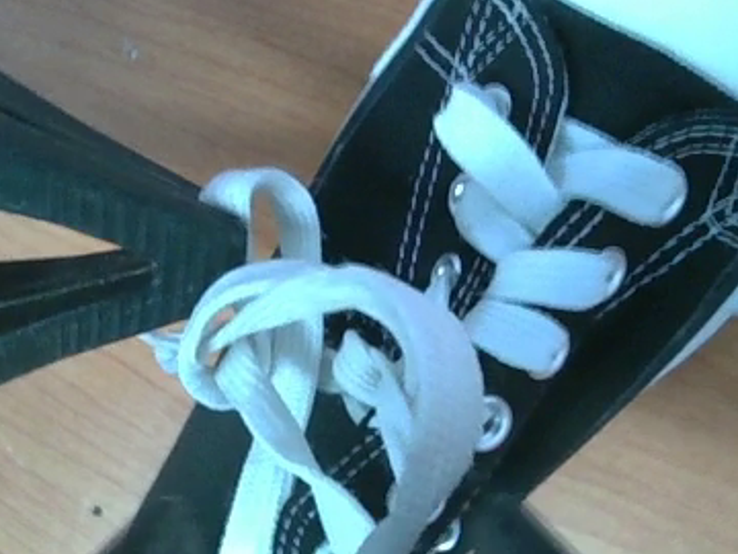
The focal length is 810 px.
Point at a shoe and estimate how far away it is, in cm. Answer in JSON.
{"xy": [607, 130], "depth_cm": 14.2}
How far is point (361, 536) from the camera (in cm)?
13.1
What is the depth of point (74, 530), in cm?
22.2
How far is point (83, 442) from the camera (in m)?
0.225
